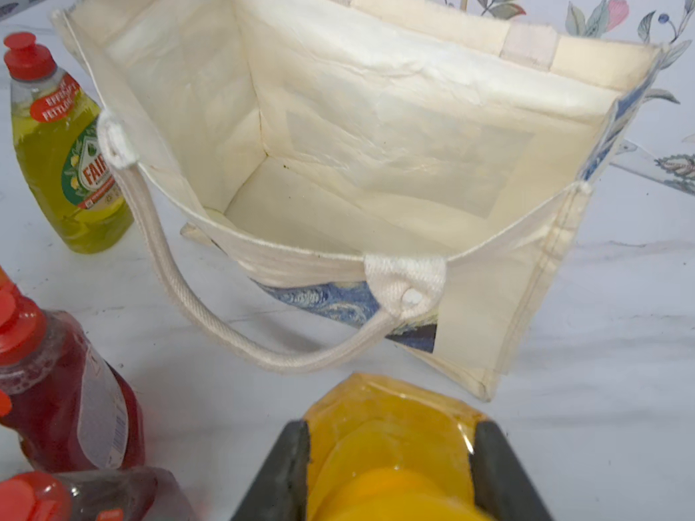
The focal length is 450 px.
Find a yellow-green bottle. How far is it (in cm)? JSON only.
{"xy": [68, 144], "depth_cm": 38.3}
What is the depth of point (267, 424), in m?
0.38
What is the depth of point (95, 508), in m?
0.20
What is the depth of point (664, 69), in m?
0.62
